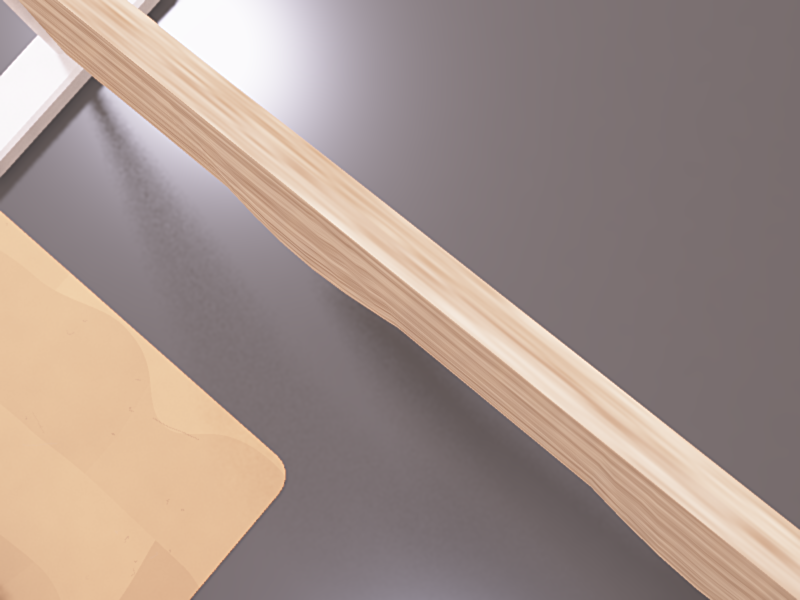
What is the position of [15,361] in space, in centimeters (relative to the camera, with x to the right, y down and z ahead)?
(-16.4, 2.6, 58.6)

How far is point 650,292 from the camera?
0.535m

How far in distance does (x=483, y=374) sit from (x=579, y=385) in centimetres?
5.8

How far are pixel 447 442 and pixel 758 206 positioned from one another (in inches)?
5.98

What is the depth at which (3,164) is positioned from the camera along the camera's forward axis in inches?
23.93

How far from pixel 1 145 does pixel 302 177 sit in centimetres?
32.7

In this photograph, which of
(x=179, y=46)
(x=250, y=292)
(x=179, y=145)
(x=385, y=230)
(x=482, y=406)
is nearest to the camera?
(x=385, y=230)

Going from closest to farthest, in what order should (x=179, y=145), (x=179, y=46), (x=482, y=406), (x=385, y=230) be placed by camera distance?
(x=385, y=230) < (x=179, y=46) < (x=179, y=145) < (x=482, y=406)

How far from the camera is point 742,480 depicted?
0.508 m

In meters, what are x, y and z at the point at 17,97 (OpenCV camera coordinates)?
(-0.169, -0.090, 0.610)

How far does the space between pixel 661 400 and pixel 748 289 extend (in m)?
0.054

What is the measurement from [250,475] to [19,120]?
0.631ft

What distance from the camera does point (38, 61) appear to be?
0.613 meters

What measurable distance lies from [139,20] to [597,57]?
272mm

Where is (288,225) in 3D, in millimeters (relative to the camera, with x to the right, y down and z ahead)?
(-30, -20, 373)

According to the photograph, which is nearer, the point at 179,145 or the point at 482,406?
the point at 179,145

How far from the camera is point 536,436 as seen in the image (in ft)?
1.222

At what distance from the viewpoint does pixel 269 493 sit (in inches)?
21.47

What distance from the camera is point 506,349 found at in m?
0.296

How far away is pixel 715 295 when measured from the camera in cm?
52.9

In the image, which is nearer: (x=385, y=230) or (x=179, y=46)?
(x=385, y=230)

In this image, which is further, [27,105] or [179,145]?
[27,105]

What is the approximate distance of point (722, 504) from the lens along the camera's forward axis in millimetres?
276
